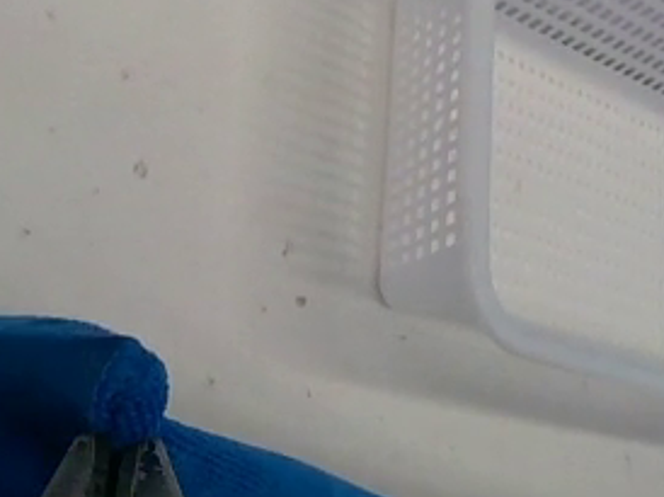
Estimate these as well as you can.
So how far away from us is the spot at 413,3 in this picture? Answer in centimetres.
It's roughly 54 centimetres from the lens.
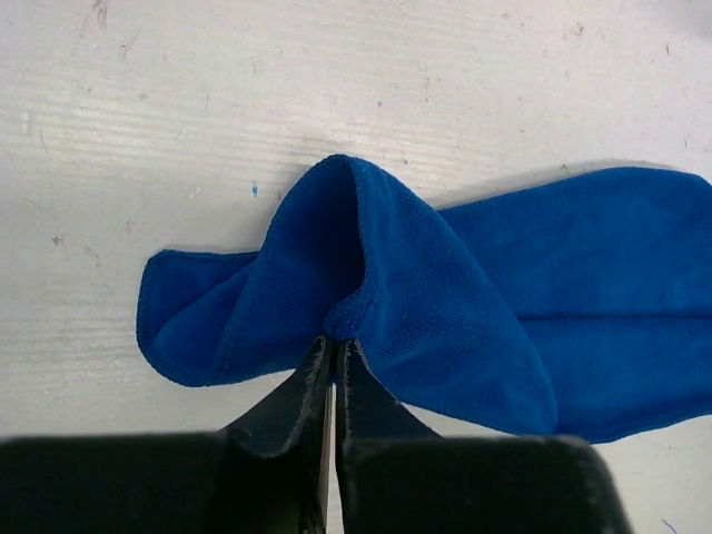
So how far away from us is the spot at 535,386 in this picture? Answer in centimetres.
It's roughly 22 centimetres from the lens.
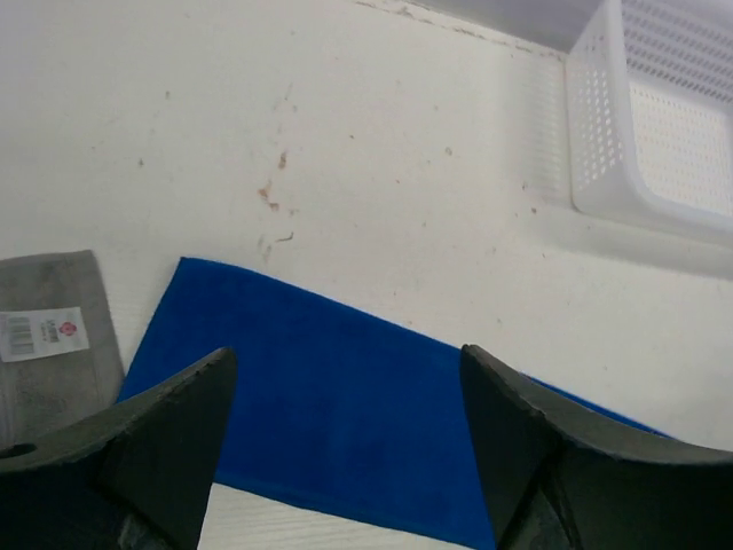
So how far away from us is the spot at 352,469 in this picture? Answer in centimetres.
It's roughly 34 centimetres from the lens.
